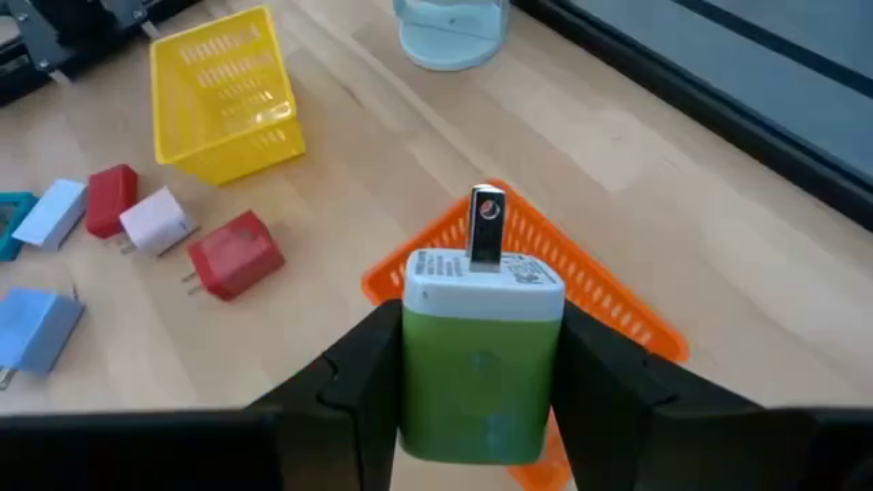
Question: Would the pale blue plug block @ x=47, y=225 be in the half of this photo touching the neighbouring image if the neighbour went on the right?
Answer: No

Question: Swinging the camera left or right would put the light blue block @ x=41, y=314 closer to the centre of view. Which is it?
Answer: Left

